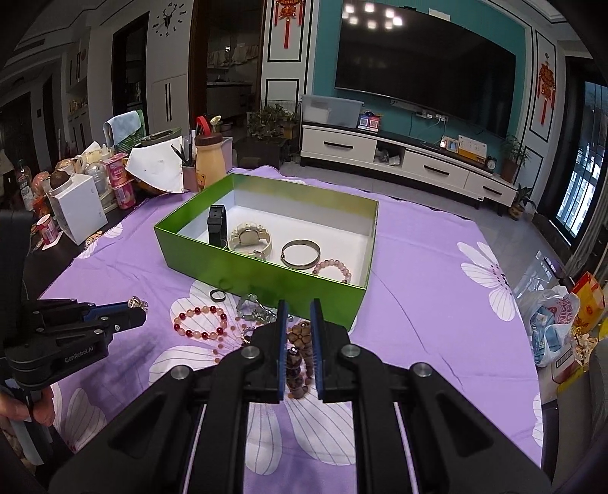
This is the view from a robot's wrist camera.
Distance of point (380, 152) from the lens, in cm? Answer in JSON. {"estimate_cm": 174.2}
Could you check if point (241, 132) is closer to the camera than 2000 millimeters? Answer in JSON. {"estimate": false}
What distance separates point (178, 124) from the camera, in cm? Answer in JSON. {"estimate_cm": 229.5}
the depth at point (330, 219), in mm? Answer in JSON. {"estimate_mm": 413}
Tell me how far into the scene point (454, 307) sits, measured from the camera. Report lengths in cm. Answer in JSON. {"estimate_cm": 28.6}
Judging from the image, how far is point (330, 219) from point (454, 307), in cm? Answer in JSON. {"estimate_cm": 26.0}
